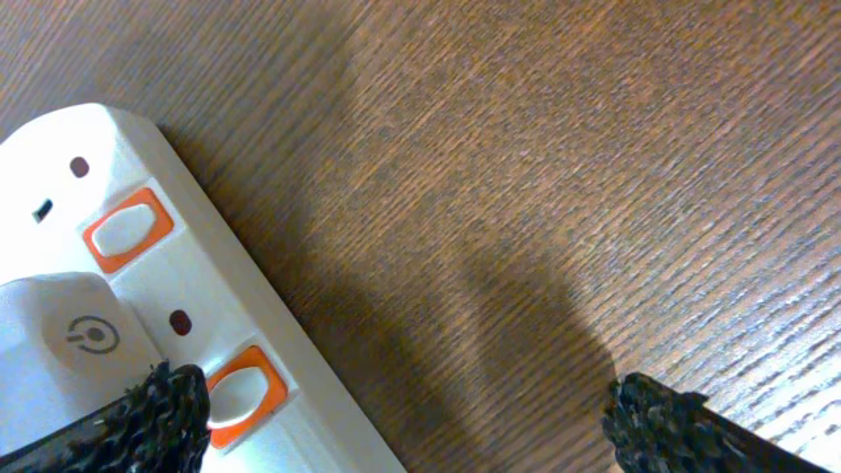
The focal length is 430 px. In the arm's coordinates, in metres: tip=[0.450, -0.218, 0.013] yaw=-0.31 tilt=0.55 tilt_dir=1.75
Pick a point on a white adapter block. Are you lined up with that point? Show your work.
White adapter block: at (109, 214)
Spot straight below the gripper: (437, 369)
Error right in the picture ~ -0.086 m
Error up in the picture ~ 0.041 m
Picture right, in the arm's axes = (cos(yaw), sin(yaw)) = (cos(-0.31), sin(-0.31)) = (0.952, -0.305)
Picture up, in the arm's axes = (-sin(yaw), cos(yaw)) = (0.305, 0.952)
Move = error right * picture right + error up * picture up = -0.086 * (0.952, -0.305) + 0.041 * (0.305, 0.952) = (-0.069, 0.065) m
New position = tip + move = (0.450, -0.218) + (-0.069, 0.065) = (0.381, -0.153) m
Distance to move = sqrt((-0.069)**2 + 0.065**2) = 0.095 m
Lined up (within 0.02 m)? 0.095 >= 0.02, so no
